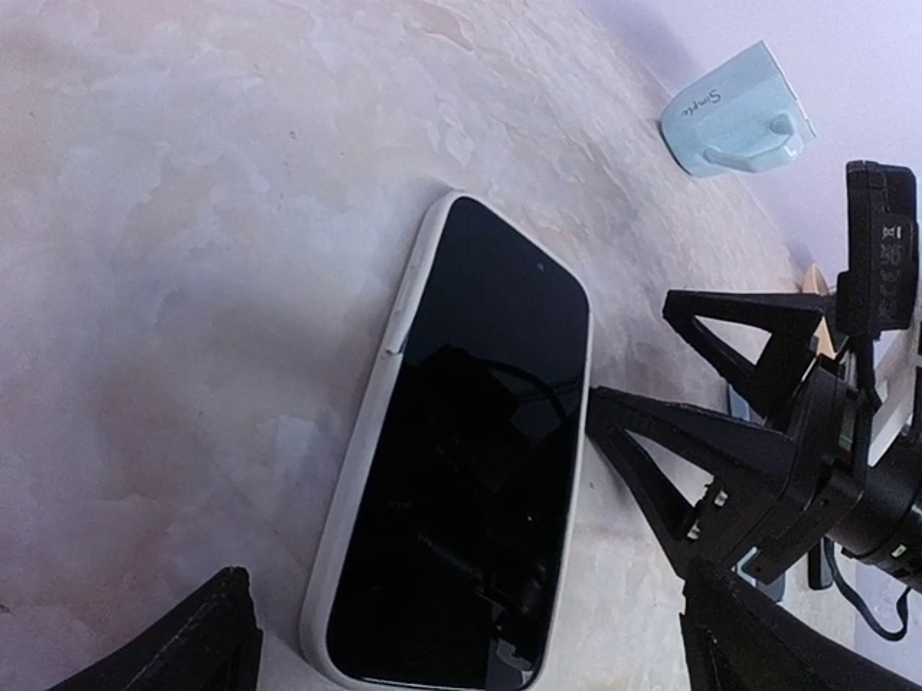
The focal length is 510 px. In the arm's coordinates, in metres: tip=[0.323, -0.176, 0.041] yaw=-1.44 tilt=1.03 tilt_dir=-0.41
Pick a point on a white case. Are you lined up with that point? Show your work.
White case: at (372, 434)
Where the gripper would land if it went straight down: (396, 588)
Gap right in the image ≈ -0.007 m
Gap up in the image ≈ 0.038 m
Image right, in the arm's axes = (cos(yaw), sin(yaw)) = (cos(-1.44), sin(-1.44)) = (0.130, -0.991)
Image up, in the arm's axes = (-sin(yaw), cos(yaw)) = (0.991, 0.130)
Move = gap right × image right + gap up × image up = -0.007 × (0.130, -0.991) + 0.038 × (0.991, 0.130) = (0.037, 0.012) m
Target = tip + move = (0.323, -0.176) + (0.037, 0.012) = (0.360, -0.164) m
Length of the move = √(0.037² + 0.012²) = 0.039 m
Lined up (within 0.02 m)? 0.039 ≥ 0.02, so no
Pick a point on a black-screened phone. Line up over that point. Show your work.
Black-screened phone: at (468, 461)
Where the gripper would land if it went straight down: (396, 588)
Gap right in the image ≈ 0.023 m
Gap up in the image ≈ 0.033 m
Image right, in the arm's axes = (cos(yaw), sin(yaw)) = (cos(-1.44), sin(-1.44)) = (0.130, -0.991)
Image up, in the arm's axes = (-sin(yaw), cos(yaw)) = (0.991, 0.130)
Move = gap right × image right + gap up × image up = 0.023 × (0.130, -0.991) + 0.033 × (0.991, 0.130) = (0.036, -0.019) m
Target = tip + move = (0.323, -0.176) + (0.036, -0.019) = (0.359, -0.195) m
Length of the move = √(0.036² + (-0.019)²) = 0.041 m
Lined up before the move (within 0.02 m)? 0.041 ≥ 0.02, so no
